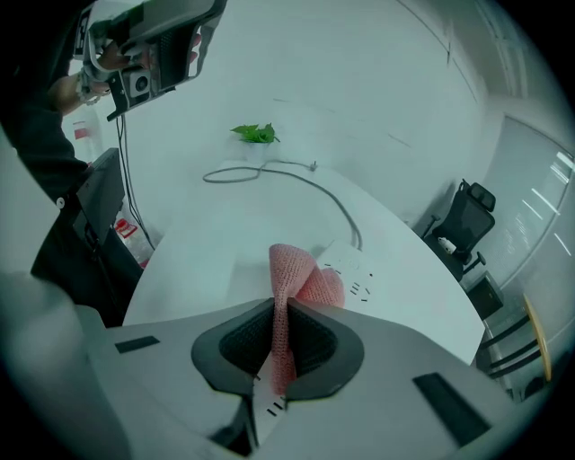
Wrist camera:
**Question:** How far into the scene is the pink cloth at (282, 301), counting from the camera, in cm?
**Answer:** 9 cm

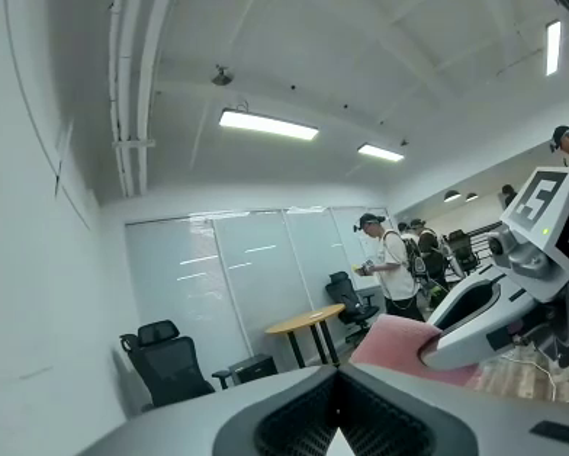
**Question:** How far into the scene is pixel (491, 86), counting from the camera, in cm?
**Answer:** 292 cm

